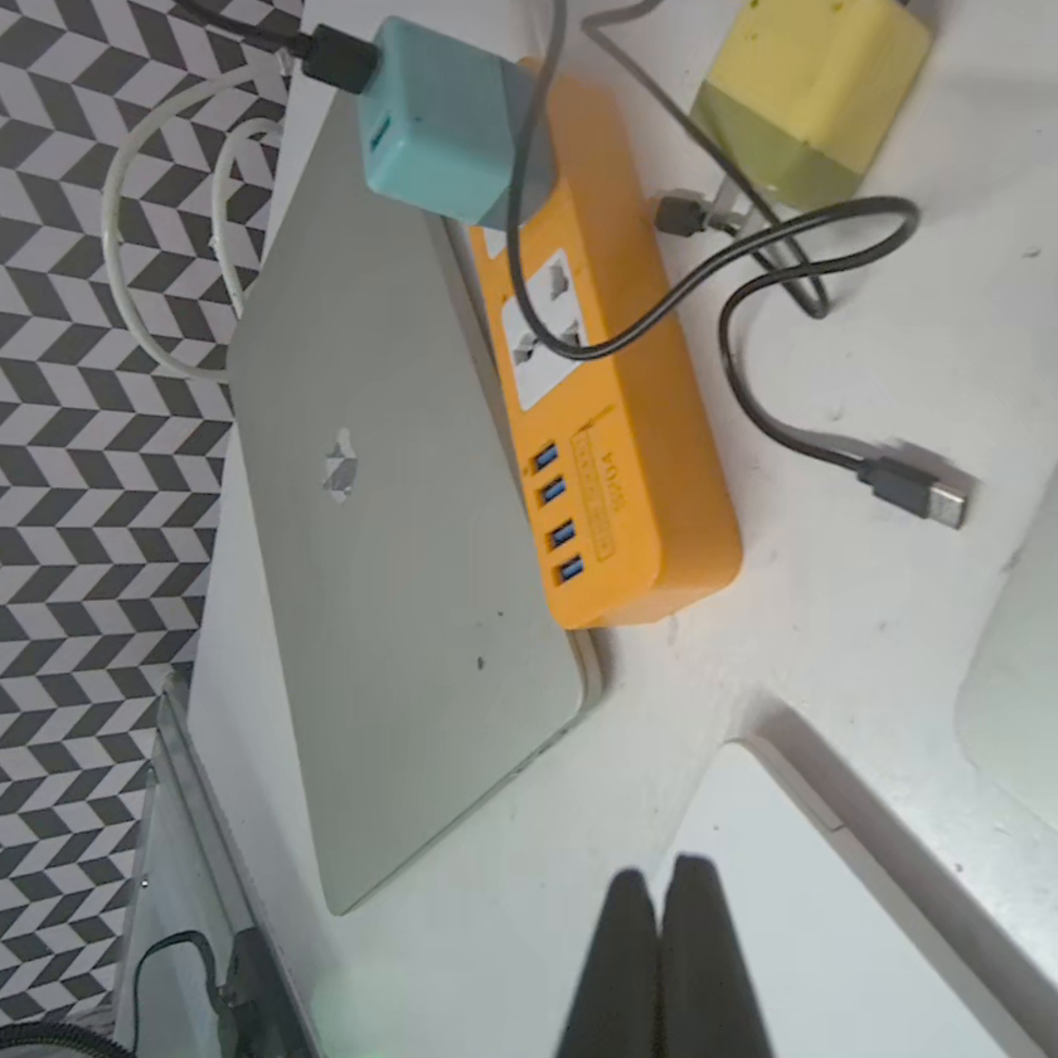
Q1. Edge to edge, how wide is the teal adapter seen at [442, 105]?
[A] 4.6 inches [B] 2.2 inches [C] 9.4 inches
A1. [B] 2.2 inches

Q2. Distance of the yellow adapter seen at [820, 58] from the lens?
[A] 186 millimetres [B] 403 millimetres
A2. [A] 186 millimetres

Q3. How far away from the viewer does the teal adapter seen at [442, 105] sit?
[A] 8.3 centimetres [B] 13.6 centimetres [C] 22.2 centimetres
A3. [C] 22.2 centimetres

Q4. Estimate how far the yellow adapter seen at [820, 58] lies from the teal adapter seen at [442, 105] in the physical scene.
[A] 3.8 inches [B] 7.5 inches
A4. [A] 3.8 inches

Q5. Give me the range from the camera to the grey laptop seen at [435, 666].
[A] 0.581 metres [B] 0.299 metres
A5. [B] 0.299 metres

